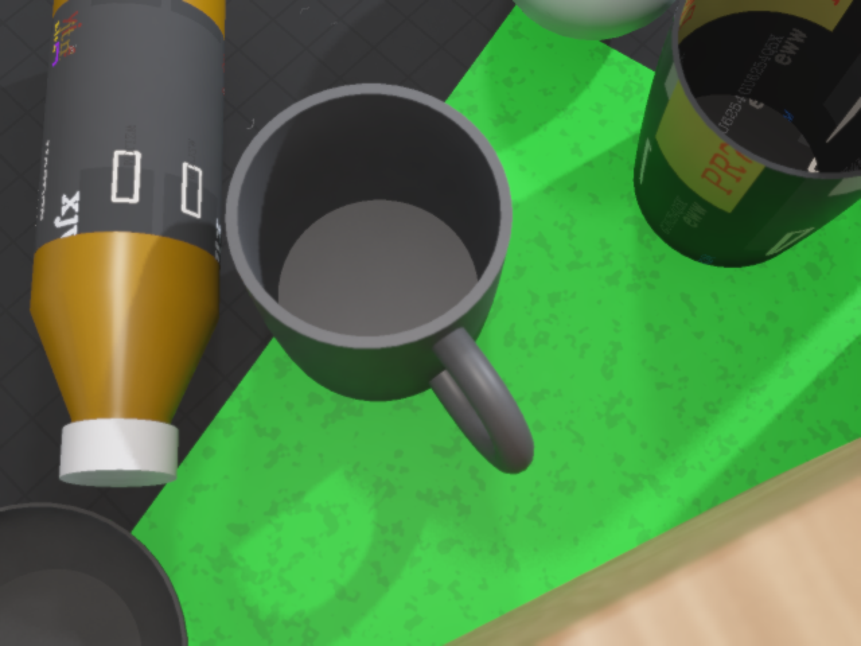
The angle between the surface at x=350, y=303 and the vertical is 90°.
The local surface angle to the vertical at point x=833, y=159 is 7°.
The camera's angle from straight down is 17°.
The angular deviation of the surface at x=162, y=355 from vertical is 40°.
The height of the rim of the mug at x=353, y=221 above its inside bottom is 61 millimetres.
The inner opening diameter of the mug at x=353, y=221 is 65 millimetres.
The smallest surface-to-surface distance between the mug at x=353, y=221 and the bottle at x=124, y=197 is 10 millimetres.
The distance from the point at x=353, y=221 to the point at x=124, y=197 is 73 millimetres.
